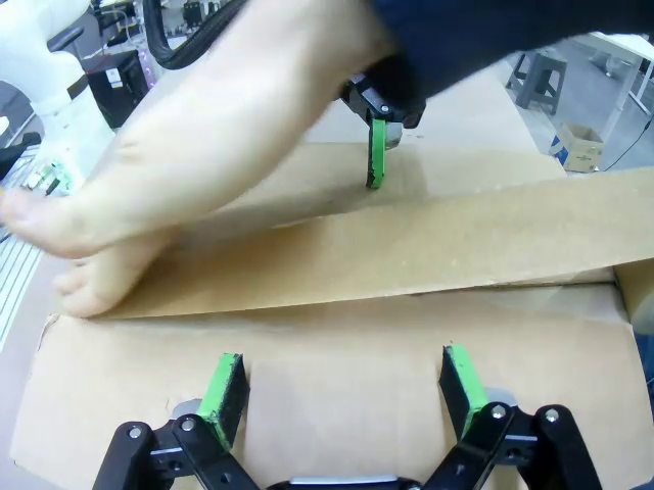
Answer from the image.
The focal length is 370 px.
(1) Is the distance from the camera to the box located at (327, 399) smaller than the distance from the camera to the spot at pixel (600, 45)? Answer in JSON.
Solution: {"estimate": true}
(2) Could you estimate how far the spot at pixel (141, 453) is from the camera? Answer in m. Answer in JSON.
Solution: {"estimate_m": 0.091}
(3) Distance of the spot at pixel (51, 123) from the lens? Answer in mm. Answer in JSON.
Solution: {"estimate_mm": 480}
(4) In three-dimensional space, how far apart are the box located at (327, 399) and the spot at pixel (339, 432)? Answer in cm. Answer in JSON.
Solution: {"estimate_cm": 1.6}
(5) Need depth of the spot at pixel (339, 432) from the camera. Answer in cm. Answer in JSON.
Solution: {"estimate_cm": 14.3}
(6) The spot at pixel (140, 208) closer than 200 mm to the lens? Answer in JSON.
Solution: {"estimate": true}
